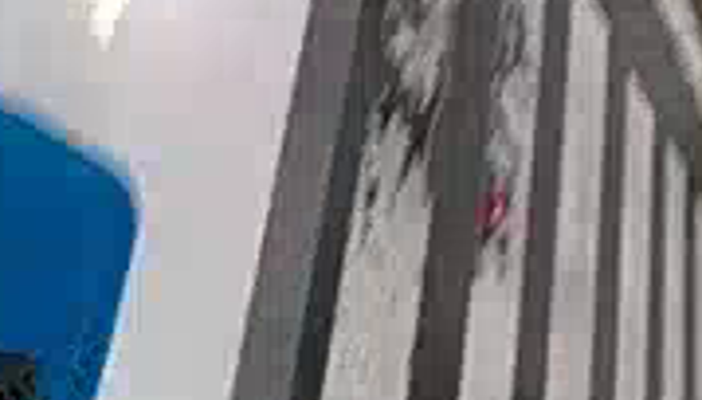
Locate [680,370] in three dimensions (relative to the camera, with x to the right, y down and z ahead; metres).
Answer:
(1.874, 0.962, 4.976)

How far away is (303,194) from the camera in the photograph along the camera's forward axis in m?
1.94

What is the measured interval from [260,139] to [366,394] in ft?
5.48

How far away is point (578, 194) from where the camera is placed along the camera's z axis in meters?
3.62

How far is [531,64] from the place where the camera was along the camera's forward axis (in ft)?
10.57

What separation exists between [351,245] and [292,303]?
0.885ft

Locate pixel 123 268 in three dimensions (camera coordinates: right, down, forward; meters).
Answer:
(-0.094, 0.028, 0.356)

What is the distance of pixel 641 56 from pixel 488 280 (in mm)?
2436

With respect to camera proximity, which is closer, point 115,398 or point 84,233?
point 84,233

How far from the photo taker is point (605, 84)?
405.4 centimetres

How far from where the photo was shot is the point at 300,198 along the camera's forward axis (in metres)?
1.93

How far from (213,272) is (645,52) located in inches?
182.30

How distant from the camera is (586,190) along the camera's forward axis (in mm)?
3695

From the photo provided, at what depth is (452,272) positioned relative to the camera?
257.4 cm

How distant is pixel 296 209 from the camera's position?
191.1 centimetres

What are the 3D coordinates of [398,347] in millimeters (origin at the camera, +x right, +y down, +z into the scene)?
(122, 380, 2283)

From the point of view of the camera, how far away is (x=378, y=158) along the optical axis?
7.300 ft

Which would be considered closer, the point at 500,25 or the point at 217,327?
the point at 217,327

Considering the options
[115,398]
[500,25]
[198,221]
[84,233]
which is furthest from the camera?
[500,25]

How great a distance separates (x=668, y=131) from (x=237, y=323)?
499.1 centimetres

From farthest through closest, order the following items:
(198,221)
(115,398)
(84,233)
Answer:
(198,221)
(115,398)
(84,233)

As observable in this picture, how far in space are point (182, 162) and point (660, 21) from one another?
502.4 cm
